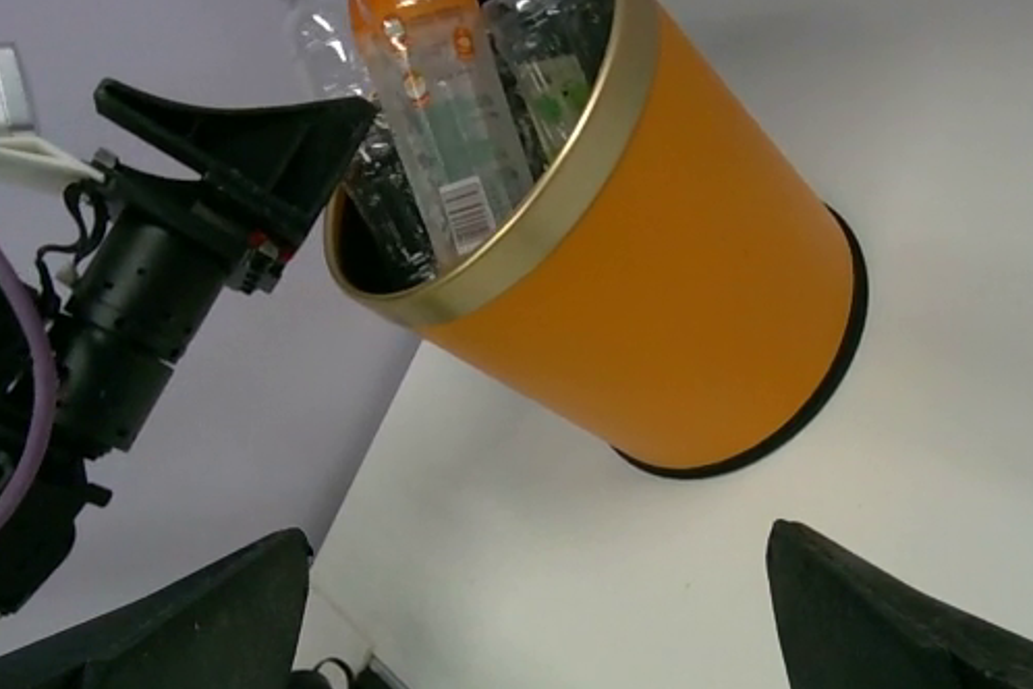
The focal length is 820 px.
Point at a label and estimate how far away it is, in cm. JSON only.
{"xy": [467, 208], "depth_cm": 40.1}
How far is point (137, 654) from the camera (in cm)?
9.0
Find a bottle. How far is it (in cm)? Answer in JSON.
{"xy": [417, 17], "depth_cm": 38.3}
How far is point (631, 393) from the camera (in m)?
0.47
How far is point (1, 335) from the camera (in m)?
0.34
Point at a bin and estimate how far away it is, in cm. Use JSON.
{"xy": [671, 291], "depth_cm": 41.8}
